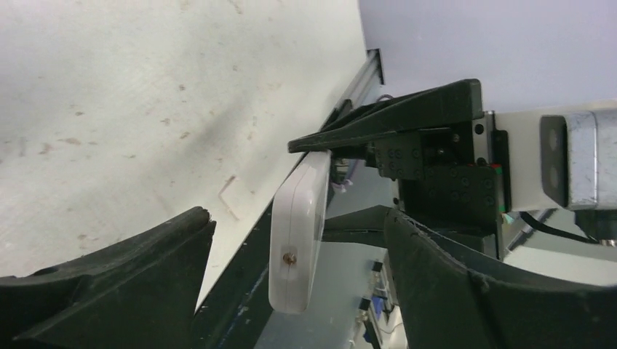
Give me the range from the camera to the spot at pixel (257, 216). Measure in centimetres. Return JSON.
Answer: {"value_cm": 41.6}
How far does the camera sit from the spot at pixel (78, 319)? Measure in centimetres. Return JSON.
Answer: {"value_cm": 6.4}
The spot at pixel (81, 250) is how far from the camera? Measure in centimetres. Return JSON.
Answer: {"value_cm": 23.5}
How far away does the spot at pixel (219, 297) sit from the point where this was shot? Measure in centimetres. Return JSON.
Answer: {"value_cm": 36.8}
How far from the camera would you say the spot at pixel (513, 40) is? Measure in centimetres. Return JSON.
Answer: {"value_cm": 61.2}
